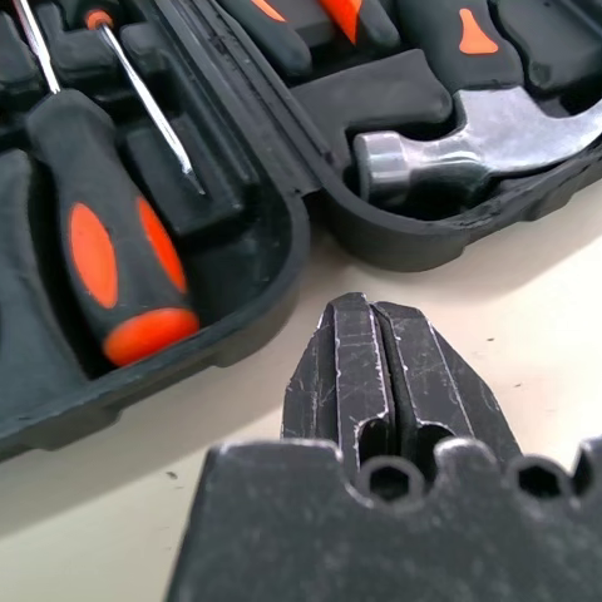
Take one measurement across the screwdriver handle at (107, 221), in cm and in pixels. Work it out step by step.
Real size ≈ 2.3 cm
Opposite edges: (63, 244), (146, 202)
Size in pixels = sqrt((146 - 63)^2 + (244 - 202)^2) = 93 px
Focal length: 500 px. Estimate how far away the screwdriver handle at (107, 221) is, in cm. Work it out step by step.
Distance = focal length * real size / size in pixels = 500 * 2.3 / 93 = 12.4 cm
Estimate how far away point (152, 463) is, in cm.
11.9
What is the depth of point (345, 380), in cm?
7.0
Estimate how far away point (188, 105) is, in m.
0.156
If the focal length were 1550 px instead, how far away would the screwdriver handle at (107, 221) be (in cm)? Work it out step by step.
Distance = focal length * real size / size in pixels = 1550 * 2.3 / 93 = 38.3 cm
